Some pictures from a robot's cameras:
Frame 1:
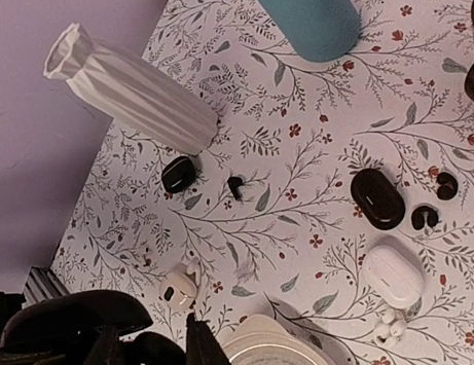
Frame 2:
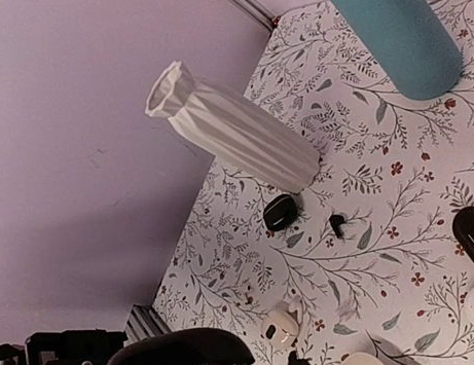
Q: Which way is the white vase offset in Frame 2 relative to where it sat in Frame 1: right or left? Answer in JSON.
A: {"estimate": "right"}
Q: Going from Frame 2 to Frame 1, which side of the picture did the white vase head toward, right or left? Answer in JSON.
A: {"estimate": "left"}
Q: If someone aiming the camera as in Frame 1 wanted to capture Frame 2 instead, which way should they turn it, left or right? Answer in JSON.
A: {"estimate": "left"}
